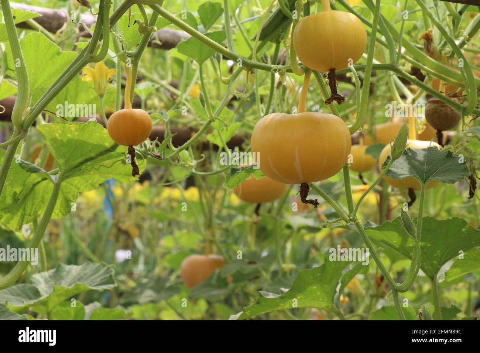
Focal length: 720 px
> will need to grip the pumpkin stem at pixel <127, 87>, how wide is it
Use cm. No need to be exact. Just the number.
1
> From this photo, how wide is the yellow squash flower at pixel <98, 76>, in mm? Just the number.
60
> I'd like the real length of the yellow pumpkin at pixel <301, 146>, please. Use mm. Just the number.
133
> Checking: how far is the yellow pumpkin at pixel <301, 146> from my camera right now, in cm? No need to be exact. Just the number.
97
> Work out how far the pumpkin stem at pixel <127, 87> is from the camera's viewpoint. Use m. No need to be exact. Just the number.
1.06
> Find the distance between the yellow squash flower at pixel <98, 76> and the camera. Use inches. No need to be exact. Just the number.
48
